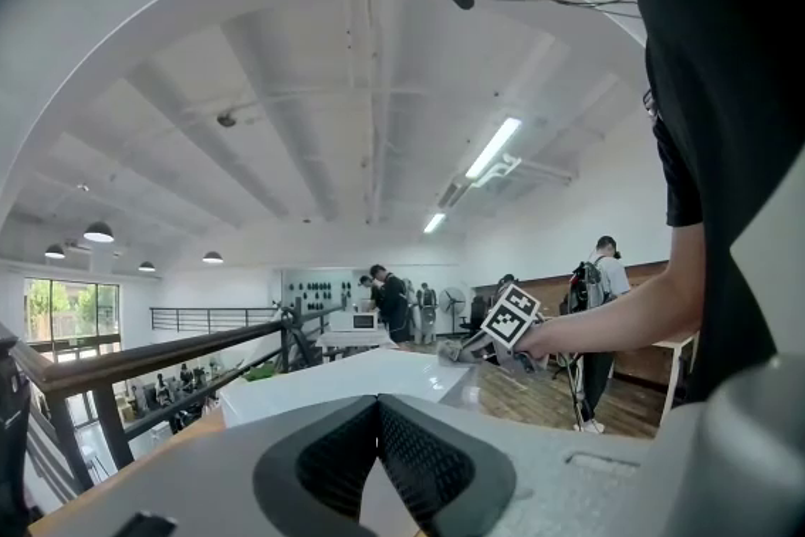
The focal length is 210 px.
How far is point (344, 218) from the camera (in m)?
6.016
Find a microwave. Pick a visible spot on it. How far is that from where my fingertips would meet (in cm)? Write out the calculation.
Where the fingertips would meet: pixel (394, 385), depth ≈ 11.0 cm
Microwave: pixel (340, 320), depth ≈ 280.1 cm
Ahead = object depth - fingertip depth = 280.1 - 11.0 = 269.1 cm
Right of the fingertips ≈ -53.0 cm
Down from the fingertips ≈ 38.7 cm
Straight-line distance = sqrt(ahead^2 + right^2 + down^2) = sqrt(269.1^2 + (-53.0)^2 + 38.7^2) = 277.0 cm
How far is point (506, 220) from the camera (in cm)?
430.2
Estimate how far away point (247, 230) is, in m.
5.918
